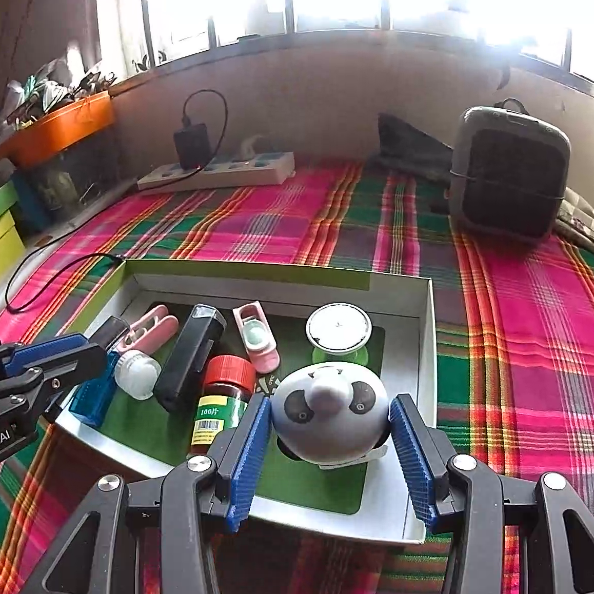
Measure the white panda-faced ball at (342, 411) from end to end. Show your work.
True size ~ 4.3 cm
Edges: (273, 417), (388, 408)
Apparent size = sqrt((388 - 273)**2 + (417 - 408)**2) = 115 px
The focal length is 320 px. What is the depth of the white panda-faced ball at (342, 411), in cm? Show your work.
Distance from the camera = focal length * true size / apparent size = 320 * 4.3 / 115 = 12.0 cm
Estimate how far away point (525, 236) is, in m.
0.265
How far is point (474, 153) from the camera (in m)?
0.234
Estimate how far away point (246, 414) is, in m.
0.102
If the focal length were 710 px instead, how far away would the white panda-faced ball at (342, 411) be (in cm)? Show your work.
Distance from the camera = focal length * true size / apparent size = 710 * 4.3 / 115 = 26.5 cm
